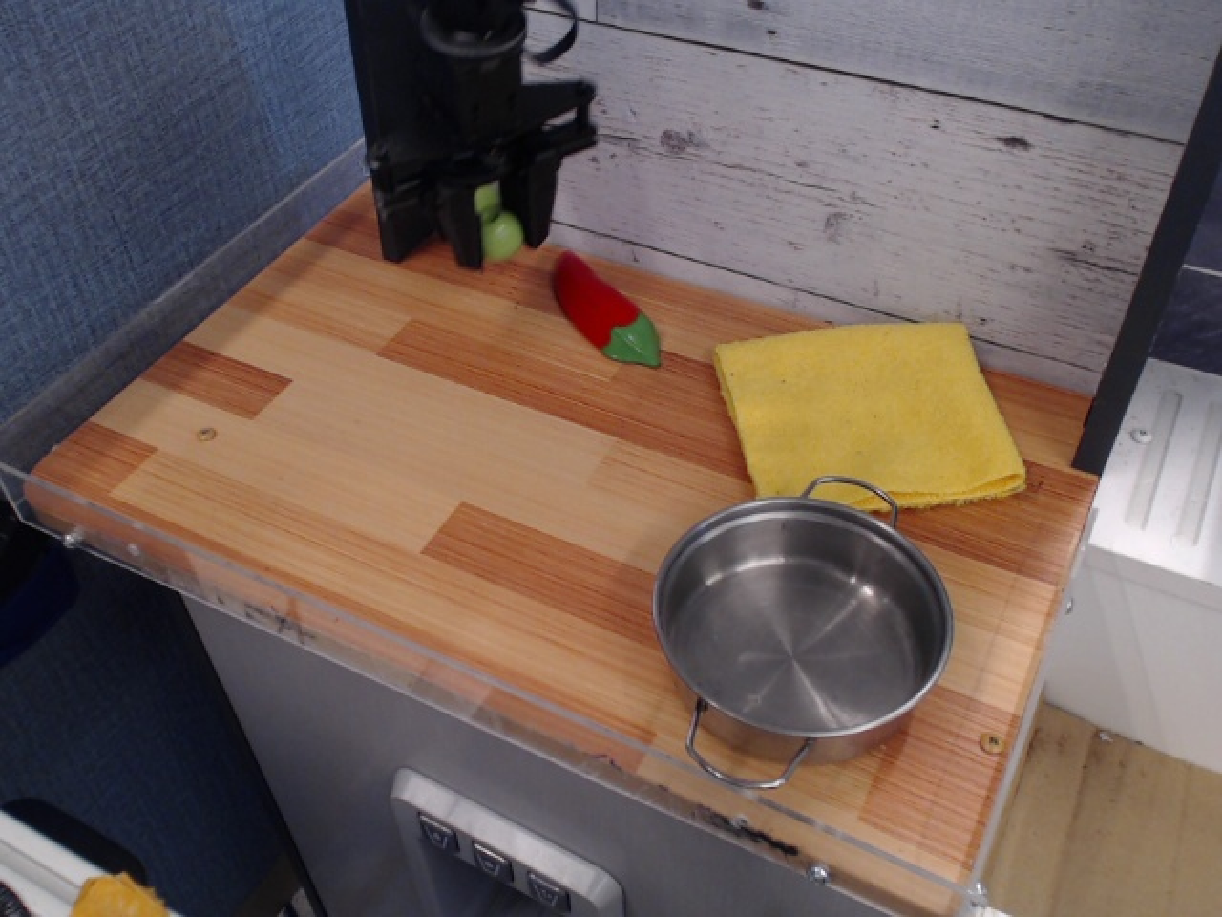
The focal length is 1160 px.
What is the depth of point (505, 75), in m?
0.456
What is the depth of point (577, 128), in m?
0.508
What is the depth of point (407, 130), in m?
0.477
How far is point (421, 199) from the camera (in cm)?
48.8
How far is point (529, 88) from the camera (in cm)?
49.6
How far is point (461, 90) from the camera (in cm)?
45.3
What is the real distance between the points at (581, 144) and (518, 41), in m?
0.078
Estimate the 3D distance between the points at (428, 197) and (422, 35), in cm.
6.4
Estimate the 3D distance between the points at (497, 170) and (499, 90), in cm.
4.4
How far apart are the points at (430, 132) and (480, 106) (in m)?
0.028
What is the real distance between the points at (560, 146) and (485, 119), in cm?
4.8
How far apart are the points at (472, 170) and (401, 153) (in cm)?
3.5
